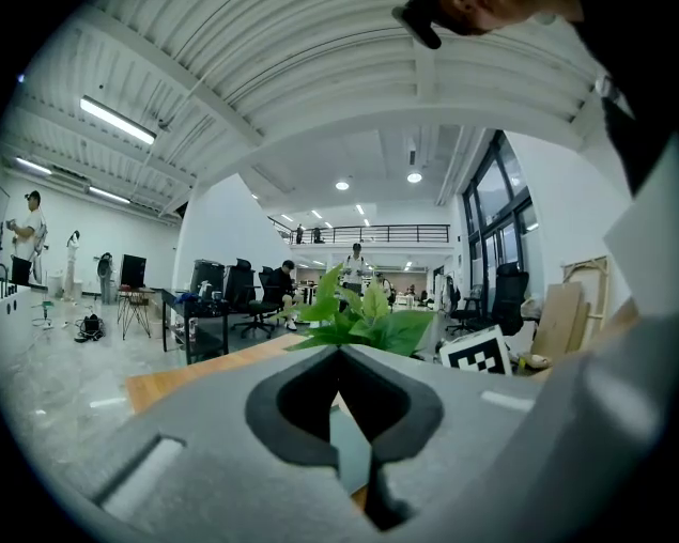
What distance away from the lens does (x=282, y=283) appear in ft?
9.179

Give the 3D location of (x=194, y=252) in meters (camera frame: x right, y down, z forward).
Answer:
(-2.573, -0.325, 2.276)

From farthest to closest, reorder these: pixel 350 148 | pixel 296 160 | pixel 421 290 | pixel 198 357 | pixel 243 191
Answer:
pixel 421 290 > pixel 296 160 > pixel 350 148 > pixel 243 191 > pixel 198 357

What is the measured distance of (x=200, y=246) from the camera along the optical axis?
241.4 cm

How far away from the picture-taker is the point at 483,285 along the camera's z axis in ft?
12.206

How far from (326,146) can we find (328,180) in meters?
1.636

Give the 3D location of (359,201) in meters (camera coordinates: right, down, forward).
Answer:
(0.853, -2.949, 6.419)

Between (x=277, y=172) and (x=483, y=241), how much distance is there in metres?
7.692

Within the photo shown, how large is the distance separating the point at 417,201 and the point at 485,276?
3983 mm

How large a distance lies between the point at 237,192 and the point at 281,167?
296.1 centimetres

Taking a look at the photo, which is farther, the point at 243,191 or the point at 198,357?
the point at 243,191

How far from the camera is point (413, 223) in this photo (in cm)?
610.8

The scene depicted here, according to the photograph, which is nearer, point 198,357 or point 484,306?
point 198,357

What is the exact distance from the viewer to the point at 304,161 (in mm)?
5171

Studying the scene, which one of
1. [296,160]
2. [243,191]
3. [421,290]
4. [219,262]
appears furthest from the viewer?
[421,290]

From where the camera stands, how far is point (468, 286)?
14.983 feet

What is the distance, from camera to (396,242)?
6.202 meters

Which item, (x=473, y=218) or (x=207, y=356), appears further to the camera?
(x=473, y=218)

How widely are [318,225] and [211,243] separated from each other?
17.001ft

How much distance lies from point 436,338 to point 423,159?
5.447 m

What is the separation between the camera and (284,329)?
254.9 centimetres

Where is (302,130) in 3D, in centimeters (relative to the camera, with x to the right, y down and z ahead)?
(-38.1, -143.1, 130.5)

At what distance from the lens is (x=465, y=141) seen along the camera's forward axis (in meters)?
2.869
